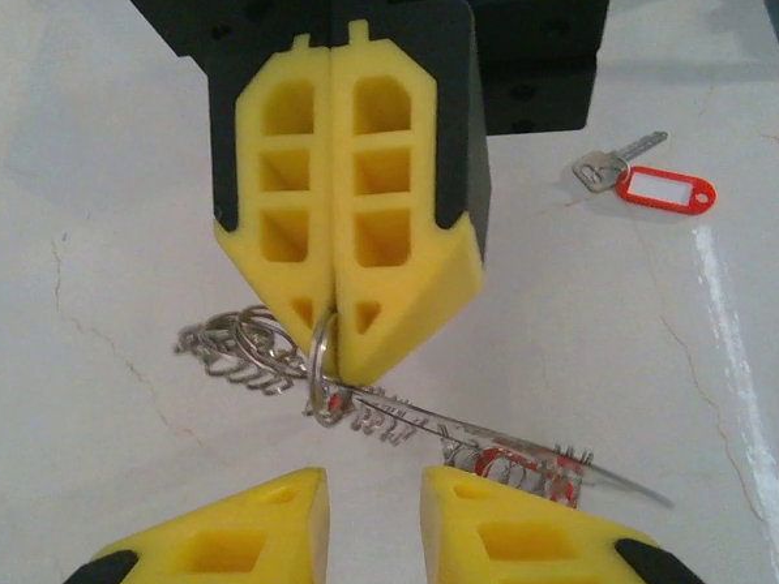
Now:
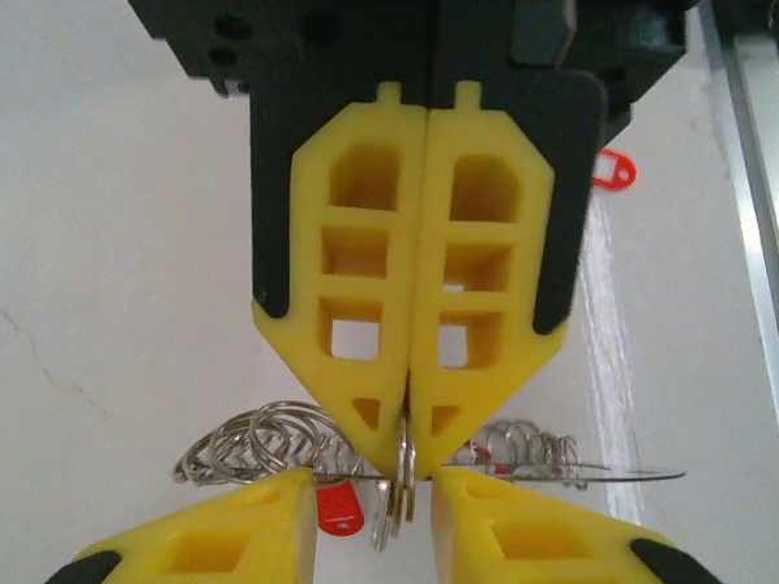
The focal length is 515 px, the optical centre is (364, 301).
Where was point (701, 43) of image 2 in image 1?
out of view
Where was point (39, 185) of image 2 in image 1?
[158, 256]
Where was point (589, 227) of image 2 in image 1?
[667, 254]
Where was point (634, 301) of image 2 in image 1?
[726, 327]
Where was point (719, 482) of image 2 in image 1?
out of view
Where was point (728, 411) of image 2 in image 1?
out of view
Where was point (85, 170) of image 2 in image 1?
[194, 240]
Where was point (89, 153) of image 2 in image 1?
[197, 225]
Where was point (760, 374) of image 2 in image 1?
out of view
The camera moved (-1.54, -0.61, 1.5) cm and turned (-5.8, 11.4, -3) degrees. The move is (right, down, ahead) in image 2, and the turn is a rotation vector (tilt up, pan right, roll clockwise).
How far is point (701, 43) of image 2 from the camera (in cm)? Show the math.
Match in image 1: out of view, so can't triangulate
Depth by eye ≈ 29.4 cm
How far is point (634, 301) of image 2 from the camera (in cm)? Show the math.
Match in image 1: (726, 327)
Lens distortion: small
With the camera's turn undone = (726, 327) rotated by (5.8, -11.4, 3) degrees = (589, 289)
Shift in x = 589 − 634 = -45 px
Pixels from centre = 589 − 364 = 225 px
Depth = (focal length × move right − pixels from centre × move ahead) ÷ shift = (515 × (-1.54) − 225 × 1.5) ÷ (-45) = (-793.1 − 337.5) ÷ (-45) = -1130.6 ÷ (-45) = 25.1 cm
